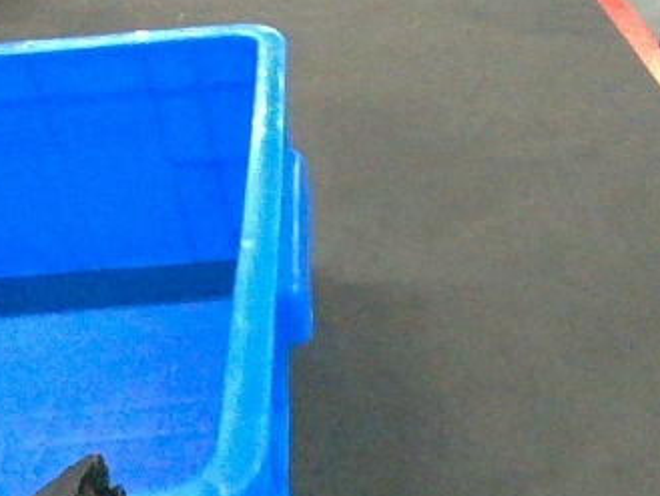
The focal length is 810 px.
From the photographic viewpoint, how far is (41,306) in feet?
1.752

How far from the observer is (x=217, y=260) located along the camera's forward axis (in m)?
0.554

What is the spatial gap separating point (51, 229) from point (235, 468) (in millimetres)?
359

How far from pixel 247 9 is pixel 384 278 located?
56.9 cm

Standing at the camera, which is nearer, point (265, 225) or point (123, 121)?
point (265, 225)

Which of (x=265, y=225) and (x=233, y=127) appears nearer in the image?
(x=265, y=225)

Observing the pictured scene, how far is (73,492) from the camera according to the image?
93mm

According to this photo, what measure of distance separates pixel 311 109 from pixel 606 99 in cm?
28.0

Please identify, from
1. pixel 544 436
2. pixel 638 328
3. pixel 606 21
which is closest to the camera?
pixel 544 436

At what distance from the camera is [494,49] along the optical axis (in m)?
0.871

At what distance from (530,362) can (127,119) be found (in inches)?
11.08

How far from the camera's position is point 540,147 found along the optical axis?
69.6cm

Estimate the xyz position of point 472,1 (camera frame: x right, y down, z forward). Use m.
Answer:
(0.173, -0.297, 0.984)

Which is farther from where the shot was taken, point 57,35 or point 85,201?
point 57,35

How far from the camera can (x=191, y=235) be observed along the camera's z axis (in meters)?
0.542

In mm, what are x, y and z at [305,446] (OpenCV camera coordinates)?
(-13, 109, 435)

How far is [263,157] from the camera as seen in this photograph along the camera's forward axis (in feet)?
1.177

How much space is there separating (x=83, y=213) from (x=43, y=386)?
11.4 centimetres

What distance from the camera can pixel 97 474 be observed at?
0.325 ft

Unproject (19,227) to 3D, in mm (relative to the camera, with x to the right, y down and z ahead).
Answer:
(-201, -12, 533)

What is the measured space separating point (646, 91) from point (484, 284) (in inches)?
13.73

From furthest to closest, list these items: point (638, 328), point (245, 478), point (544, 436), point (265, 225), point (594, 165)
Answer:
1. point (594, 165)
2. point (638, 328)
3. point (544, 436)
4. point (265, 225)
5. point (245, 478)

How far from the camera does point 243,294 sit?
27.9 centimetres
